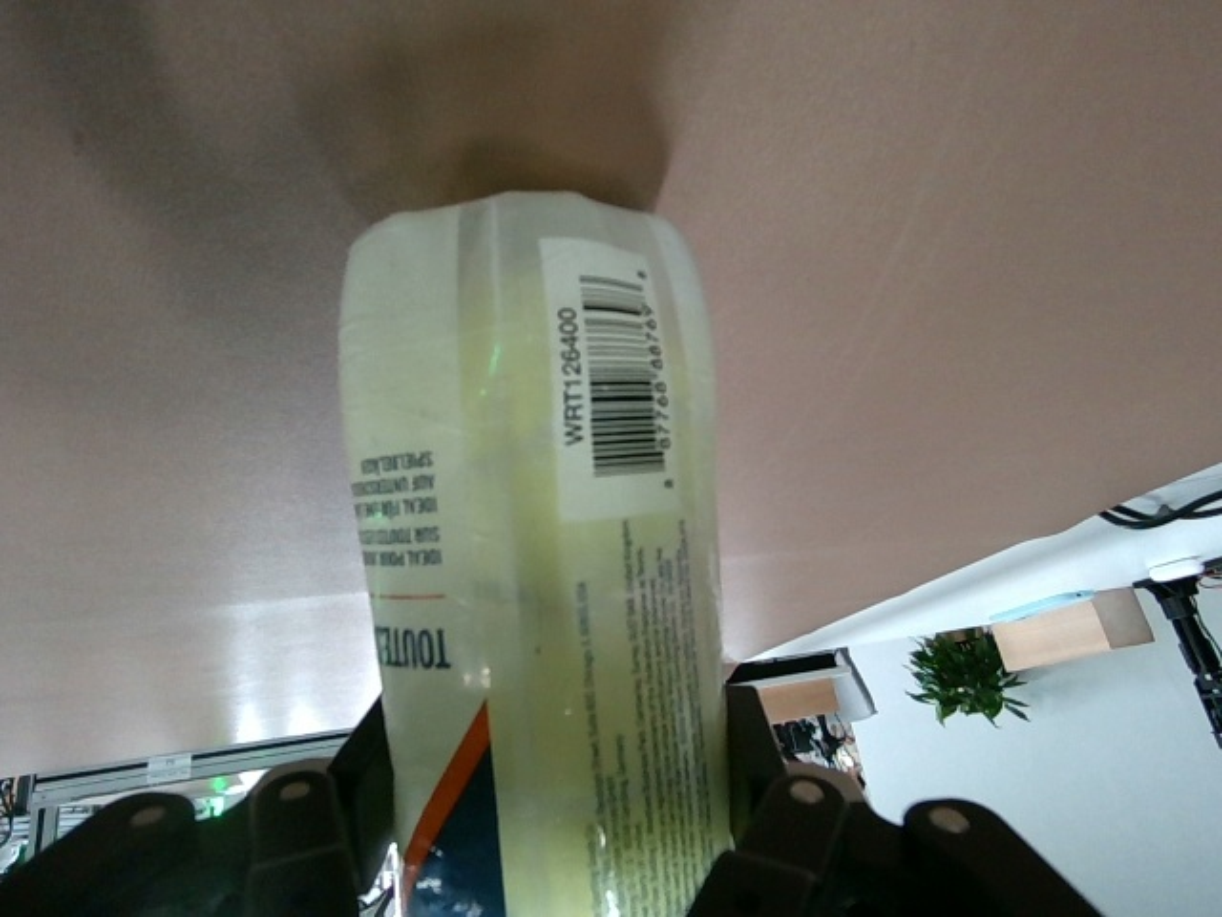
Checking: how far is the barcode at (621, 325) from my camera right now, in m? 0.118 metres.
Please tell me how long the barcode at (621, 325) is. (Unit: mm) 31 millimetres.
